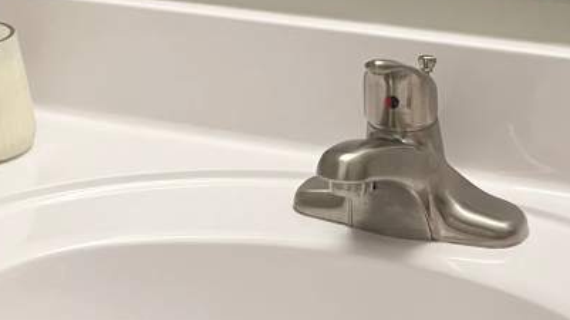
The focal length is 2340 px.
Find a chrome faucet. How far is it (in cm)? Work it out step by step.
Position in the image: (404, 171)
Edges: (363, 111), (511, 246)
Size in pixels = sqrt((511 - 363)^2 + (246 - 111)^2) = 200 px
Real size: about 12.1 cm
Distance from the camera = focal length * real size / size in pixels = 2340 * 12.1 / 200 = 141.6 cm
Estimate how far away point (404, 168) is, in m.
1.409
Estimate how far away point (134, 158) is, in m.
1.557
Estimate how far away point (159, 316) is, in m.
1.452
